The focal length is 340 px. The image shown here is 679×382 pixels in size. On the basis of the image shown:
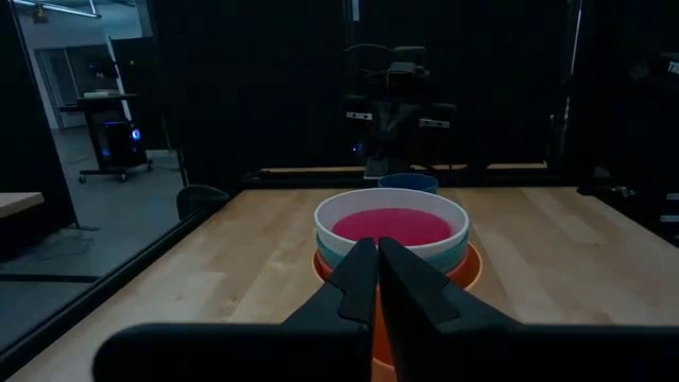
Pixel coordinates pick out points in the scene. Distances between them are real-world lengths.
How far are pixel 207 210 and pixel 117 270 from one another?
224 millimetres

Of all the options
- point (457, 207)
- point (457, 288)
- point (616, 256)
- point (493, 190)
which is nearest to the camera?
point (457, 288)

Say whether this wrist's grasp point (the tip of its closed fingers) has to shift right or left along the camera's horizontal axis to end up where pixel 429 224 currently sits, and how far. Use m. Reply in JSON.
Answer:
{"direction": "right", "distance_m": 0.083}

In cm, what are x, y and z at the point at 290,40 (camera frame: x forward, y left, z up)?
(109.8, 16.7, 49.2)

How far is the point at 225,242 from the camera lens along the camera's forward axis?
55.1 cm

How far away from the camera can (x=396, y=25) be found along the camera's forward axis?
987 mm

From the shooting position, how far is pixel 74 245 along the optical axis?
2.51 metres

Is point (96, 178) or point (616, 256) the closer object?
point (616, 256)

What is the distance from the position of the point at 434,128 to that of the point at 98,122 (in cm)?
455.3

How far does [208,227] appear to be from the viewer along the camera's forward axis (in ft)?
2.00

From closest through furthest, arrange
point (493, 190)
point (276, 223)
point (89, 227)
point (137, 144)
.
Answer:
point (276, 223), point (493, 190), point (89, 227), point (137, 144)

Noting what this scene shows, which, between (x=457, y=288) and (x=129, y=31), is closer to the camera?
(x=457, y=288)

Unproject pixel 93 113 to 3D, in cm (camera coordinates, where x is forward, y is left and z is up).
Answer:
(393.9, 287.9, 94.1)

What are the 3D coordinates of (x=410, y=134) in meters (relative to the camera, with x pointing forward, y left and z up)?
(0.569, -0.112, 0.099)

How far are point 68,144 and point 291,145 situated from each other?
4438 millimetres

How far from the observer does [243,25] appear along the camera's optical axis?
1.12 metres

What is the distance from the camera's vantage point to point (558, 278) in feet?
1.35

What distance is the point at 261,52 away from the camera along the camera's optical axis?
1130 mm

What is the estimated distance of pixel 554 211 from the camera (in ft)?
1.93

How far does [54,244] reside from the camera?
8.358ft

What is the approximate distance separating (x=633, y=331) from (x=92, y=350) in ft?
1.43

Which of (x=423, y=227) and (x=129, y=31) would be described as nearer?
(x=423, y=227)

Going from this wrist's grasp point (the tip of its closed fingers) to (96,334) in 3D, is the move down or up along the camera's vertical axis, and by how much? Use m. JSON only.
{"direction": "down", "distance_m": 0.130}

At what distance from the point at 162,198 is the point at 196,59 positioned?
8.460 feet

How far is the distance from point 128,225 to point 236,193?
2568 millimetres

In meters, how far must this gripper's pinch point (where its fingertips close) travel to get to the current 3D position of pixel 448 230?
0.26

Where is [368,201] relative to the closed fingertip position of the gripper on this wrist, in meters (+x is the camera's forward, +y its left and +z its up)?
(0.300, -0.021, 0.011)
